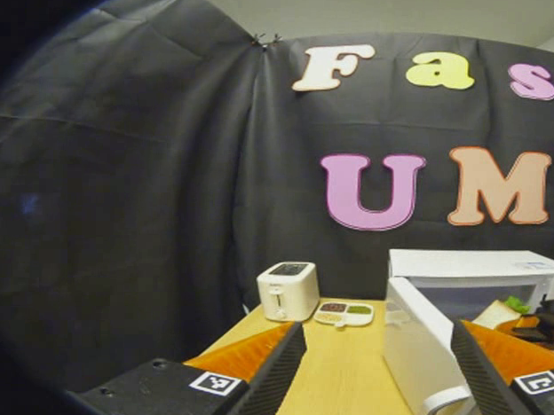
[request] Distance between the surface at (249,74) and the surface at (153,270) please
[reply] Around 77.7 centimeters
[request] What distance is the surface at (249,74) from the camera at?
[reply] Around 92.6 centimeters
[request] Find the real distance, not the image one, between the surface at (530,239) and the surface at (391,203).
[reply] Around 47.8 centimeters
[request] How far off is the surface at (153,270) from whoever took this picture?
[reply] Around 73.5 centimeters
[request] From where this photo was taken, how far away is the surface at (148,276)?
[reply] Around 72.3 centimeters
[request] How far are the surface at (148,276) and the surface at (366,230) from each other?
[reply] Around 66.2 centimeters
